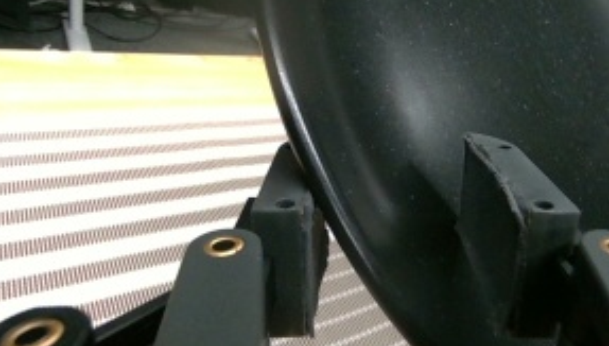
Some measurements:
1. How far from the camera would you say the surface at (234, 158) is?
13.0 inches
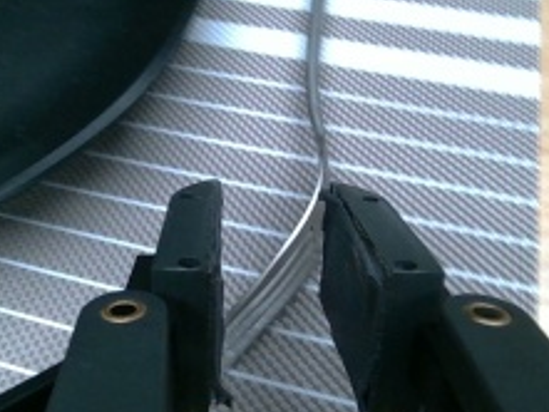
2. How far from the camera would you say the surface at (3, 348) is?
5.0 inches
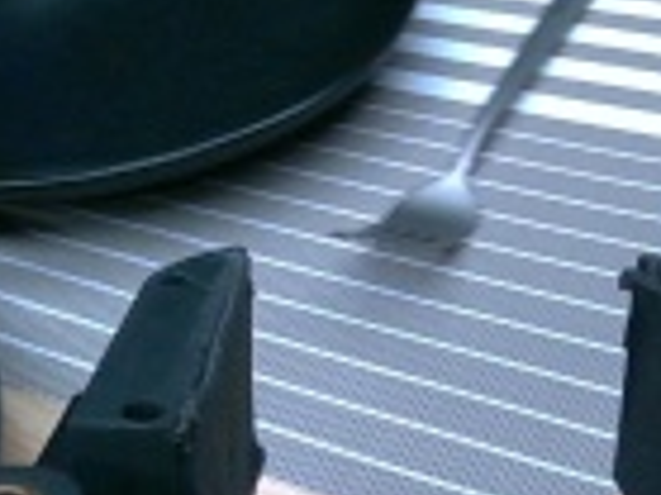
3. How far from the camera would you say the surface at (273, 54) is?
13.7 inches
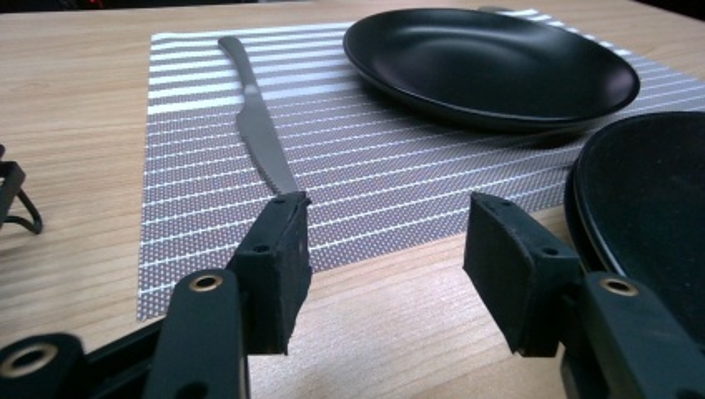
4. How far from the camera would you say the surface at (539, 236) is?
3.0 inches
